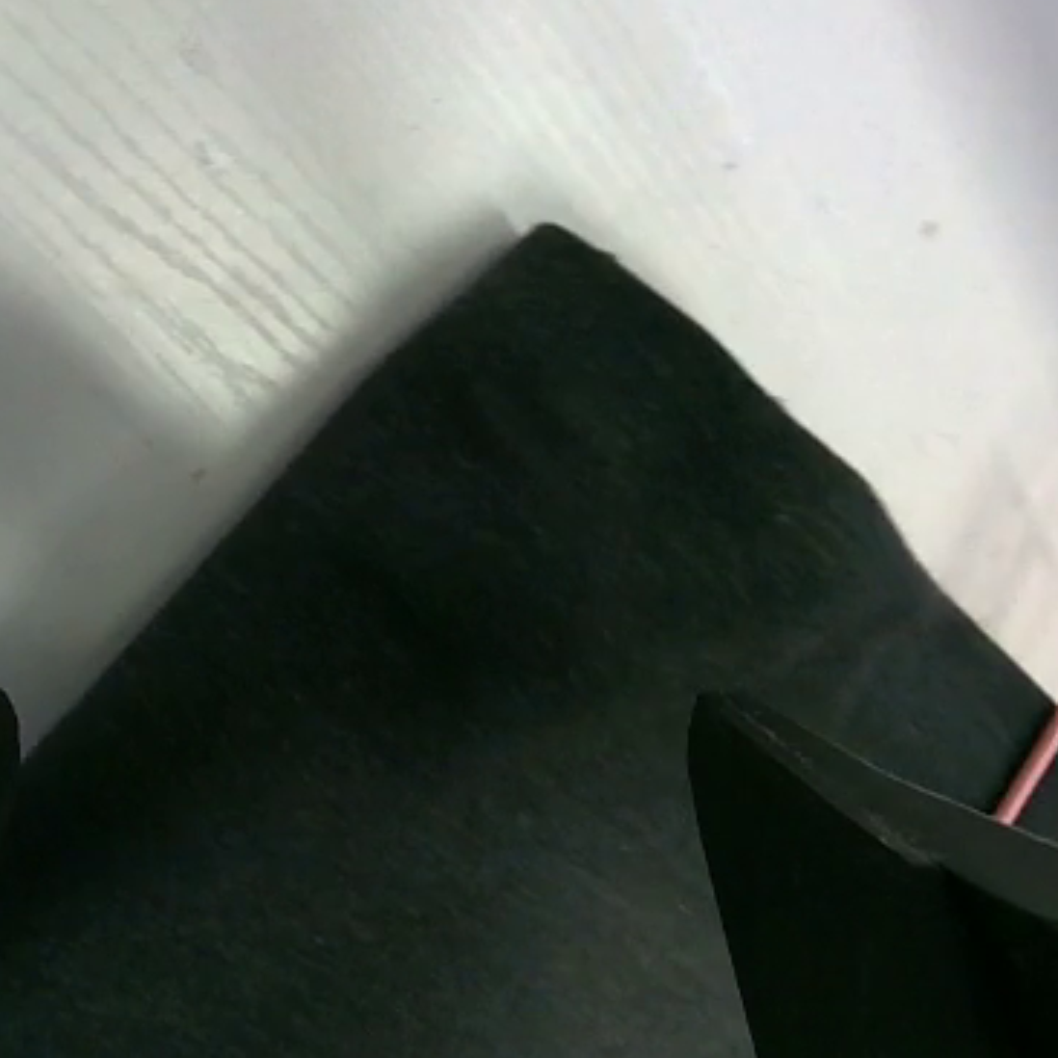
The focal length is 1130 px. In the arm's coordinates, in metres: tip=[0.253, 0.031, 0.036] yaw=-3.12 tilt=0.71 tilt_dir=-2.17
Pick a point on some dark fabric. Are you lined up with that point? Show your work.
Dark fabric: at (357, 975)
Where the gripper would land if lowered straight down: (263, 634)
Gap right in the image ≈ 0.014 m
Gap up in the image ≈ -0.065 m
Image right, in the arm's axes = (cos(yaw), sin(yaw)) = (cos(-3.12), sin(-3.12)) = (-1.000, -0.022)
Image up, in the arm's axes = (-sin(yaw), cos(yaw)) = (0.022, -1.000)
Move = gap right · image right + gap up · image up = 0.014 · (-1.000, -0.022) + (-0.065) · (0.022, -1.000) = (-0.015, 0.065) m
Target = tip + move = (0.253, 0.031) + (-0.015, 0.065) = (0.238, 0.096) m
Distance to move = √((-0.015)² + 0.065²) = 0.067 m
Lined up (within 0.02 m)? 0.067 ≥ 0.02, so no
